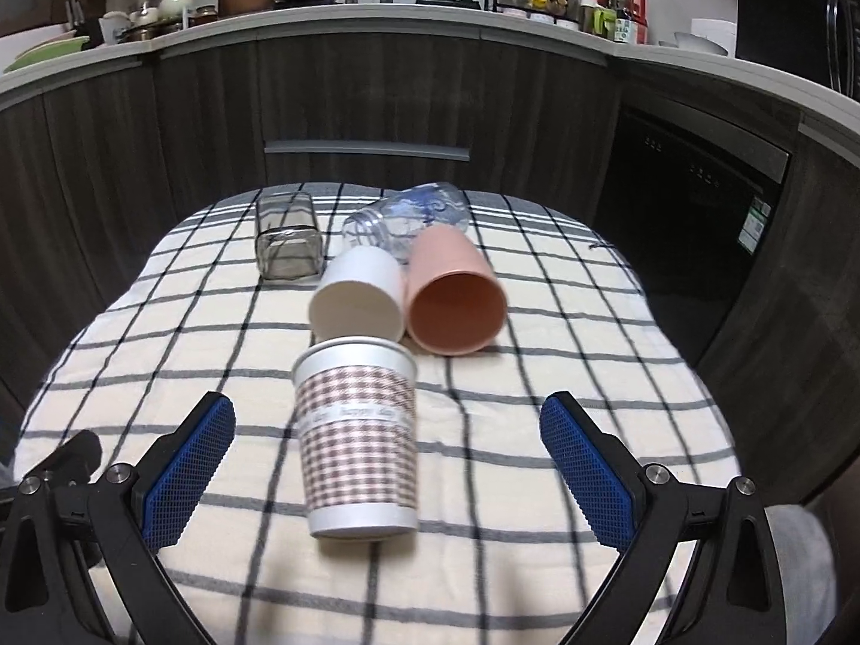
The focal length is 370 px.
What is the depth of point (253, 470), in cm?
19.1
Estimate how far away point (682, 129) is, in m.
0.507
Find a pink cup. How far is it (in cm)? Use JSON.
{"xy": [456, 301], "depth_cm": 28.9}
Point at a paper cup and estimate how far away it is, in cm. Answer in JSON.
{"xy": [352, 385], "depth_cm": 17.0}
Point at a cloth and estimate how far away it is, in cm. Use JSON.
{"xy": [502, 565], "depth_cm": 14.7}
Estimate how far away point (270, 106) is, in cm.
91.1
